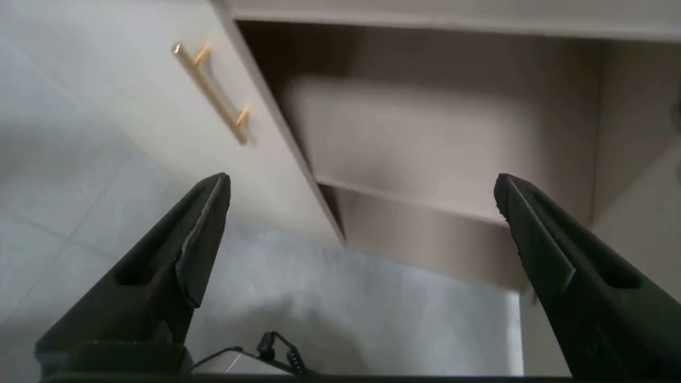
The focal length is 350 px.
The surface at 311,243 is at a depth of 95.2 cm.
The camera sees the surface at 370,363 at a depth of 77.9 cm.
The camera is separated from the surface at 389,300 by 83.6 cm.
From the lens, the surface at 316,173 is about 57.9 cm away.
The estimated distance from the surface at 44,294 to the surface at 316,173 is 55.7 cm.
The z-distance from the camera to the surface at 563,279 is 8.6 cm.
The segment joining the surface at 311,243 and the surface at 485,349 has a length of 48.6 cm.
